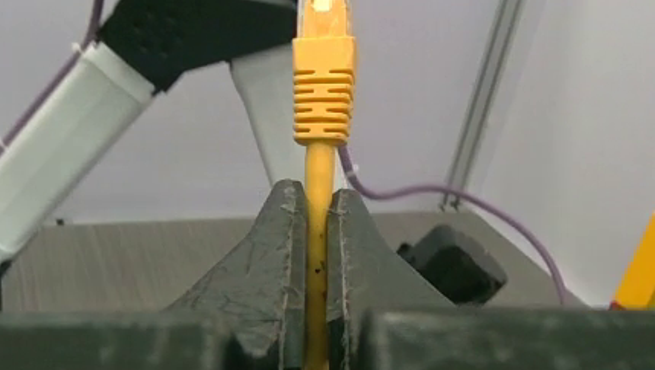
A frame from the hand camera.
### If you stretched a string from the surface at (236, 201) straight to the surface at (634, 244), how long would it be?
54.9 cm

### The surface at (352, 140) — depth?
102.5 cm

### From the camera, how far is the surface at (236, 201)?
98.1 cm

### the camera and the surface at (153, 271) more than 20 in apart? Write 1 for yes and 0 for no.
1

